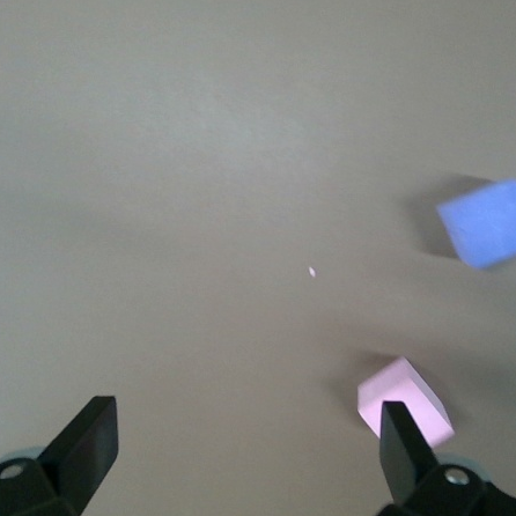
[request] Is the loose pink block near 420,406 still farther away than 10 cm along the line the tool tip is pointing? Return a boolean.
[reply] True
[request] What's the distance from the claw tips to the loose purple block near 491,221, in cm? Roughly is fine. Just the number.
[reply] 30
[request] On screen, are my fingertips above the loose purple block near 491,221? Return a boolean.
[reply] False
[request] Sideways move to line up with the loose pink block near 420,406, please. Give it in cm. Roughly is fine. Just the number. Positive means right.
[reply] 14
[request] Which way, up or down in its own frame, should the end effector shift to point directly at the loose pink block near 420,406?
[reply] down
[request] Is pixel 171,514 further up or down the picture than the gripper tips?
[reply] Down
